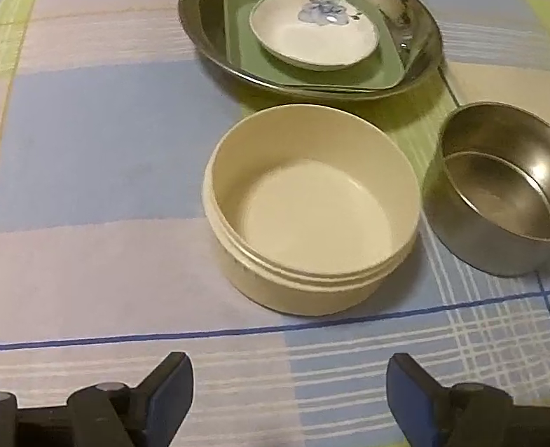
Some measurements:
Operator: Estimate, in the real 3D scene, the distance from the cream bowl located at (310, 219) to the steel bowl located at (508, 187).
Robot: 147 millimeters
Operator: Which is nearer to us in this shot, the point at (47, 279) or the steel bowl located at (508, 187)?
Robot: The point at (47, 279)
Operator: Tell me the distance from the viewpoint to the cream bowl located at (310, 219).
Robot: 315 millimeters
